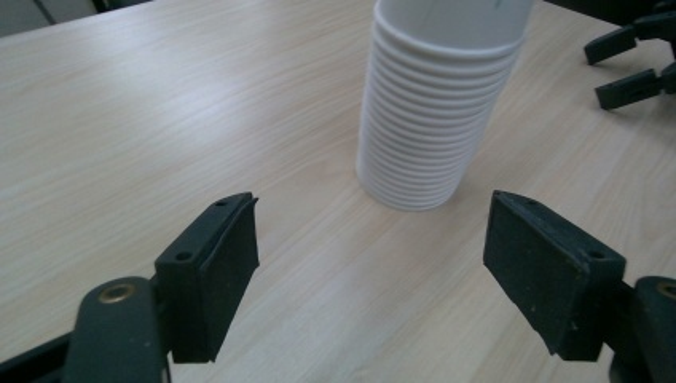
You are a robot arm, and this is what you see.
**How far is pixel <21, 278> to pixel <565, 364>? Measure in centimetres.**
28.5 centimetres

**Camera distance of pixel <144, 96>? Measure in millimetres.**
291 millimetres

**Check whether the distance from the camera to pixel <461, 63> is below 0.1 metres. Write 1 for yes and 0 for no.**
0

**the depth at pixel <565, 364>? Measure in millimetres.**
170 millimetres

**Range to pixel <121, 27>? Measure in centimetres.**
36.7 centimetres

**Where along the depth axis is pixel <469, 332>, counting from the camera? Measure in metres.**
0.177 metres

